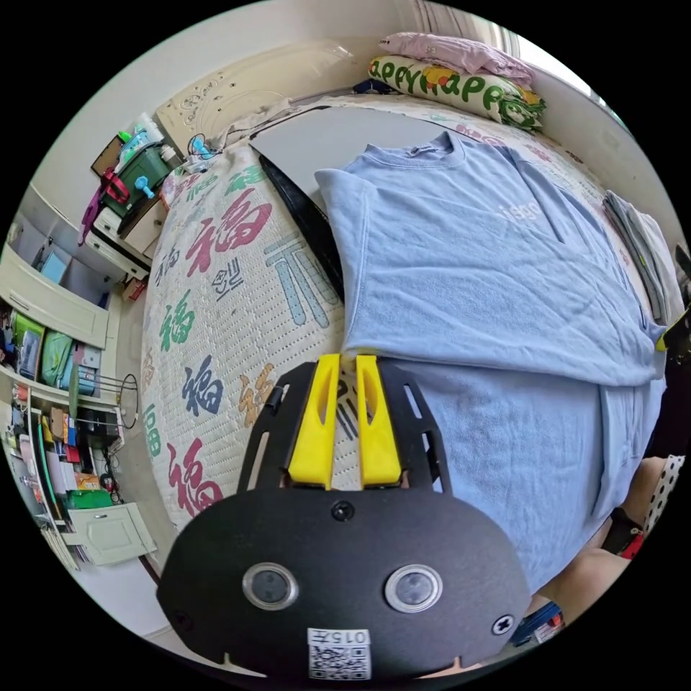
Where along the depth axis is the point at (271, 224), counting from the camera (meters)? 0.348 m
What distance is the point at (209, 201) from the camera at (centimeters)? 46.9 cm
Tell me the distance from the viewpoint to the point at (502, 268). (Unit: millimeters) 222 mm
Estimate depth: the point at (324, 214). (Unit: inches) 12.0 in
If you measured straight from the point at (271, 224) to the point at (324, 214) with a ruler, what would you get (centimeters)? 12.8 cm
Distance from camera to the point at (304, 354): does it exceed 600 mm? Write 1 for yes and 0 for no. 0
